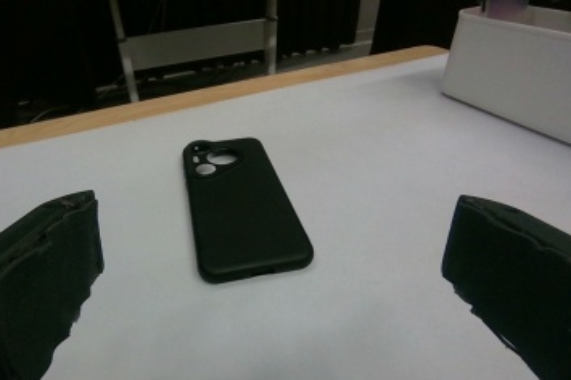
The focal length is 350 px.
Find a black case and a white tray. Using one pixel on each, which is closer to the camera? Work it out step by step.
Black case: at (242, 205), depth ≈ 26.7 cm
White tray: at (517, 73), depth ≈ 35.7 cm
Depths: 26.7 < 35.7
Closer: black case
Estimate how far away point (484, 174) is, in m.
0.309
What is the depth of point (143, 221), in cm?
27.0
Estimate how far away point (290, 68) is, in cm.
229.8
